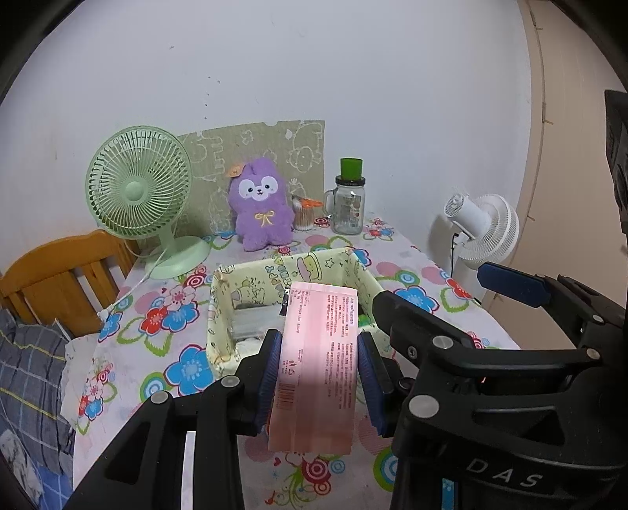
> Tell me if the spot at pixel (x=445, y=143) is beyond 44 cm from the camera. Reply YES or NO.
YES
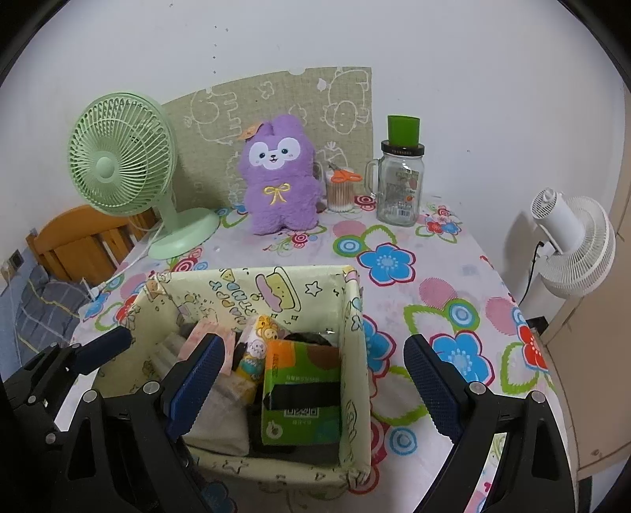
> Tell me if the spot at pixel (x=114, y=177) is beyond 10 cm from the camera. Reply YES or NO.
YES
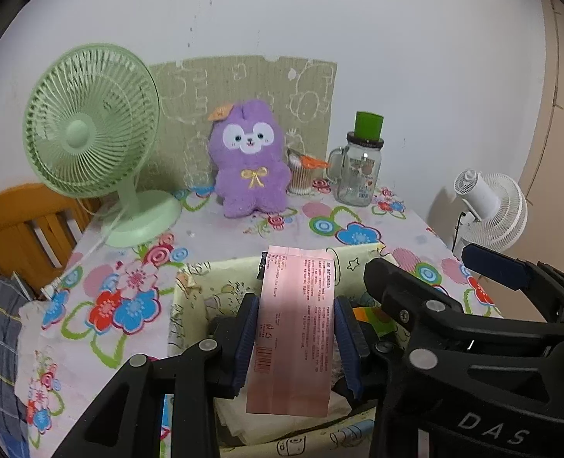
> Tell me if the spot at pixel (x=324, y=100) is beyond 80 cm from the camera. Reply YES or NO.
NO
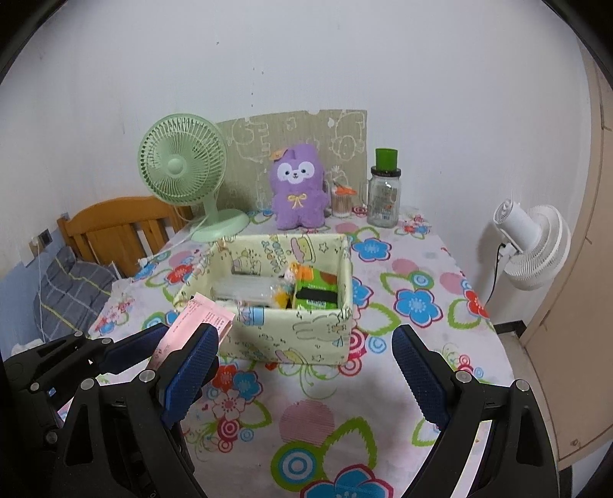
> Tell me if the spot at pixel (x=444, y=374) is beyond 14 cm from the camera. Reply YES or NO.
NO
